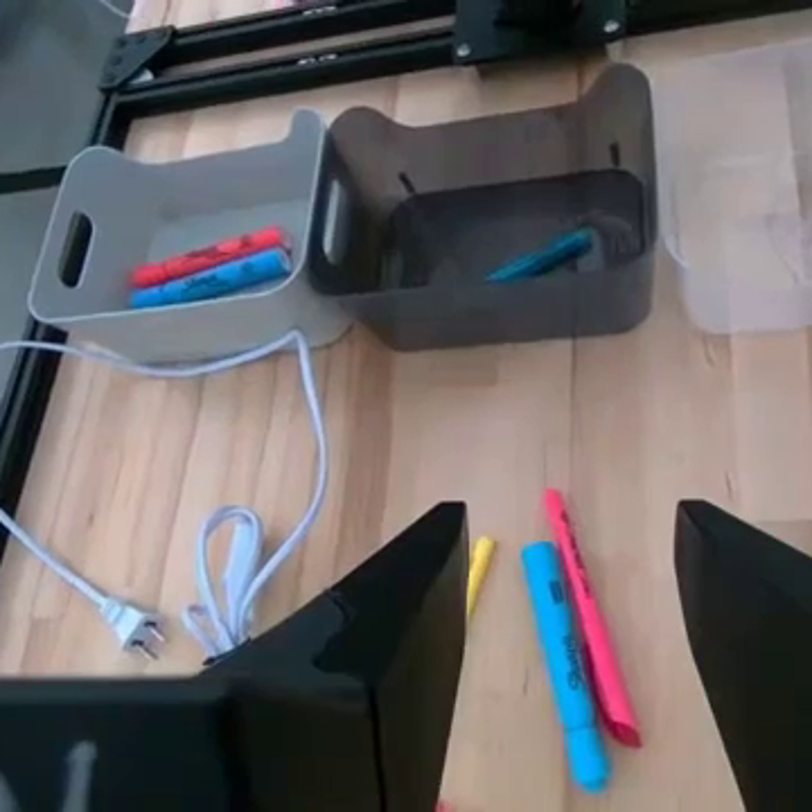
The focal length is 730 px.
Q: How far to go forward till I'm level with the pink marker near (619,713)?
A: Close to 7.3 in.
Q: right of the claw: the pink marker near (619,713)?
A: Yep
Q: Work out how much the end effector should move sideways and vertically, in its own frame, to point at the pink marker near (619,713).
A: It's 1.6 in right and 8.0 in down in the gripper's frame.
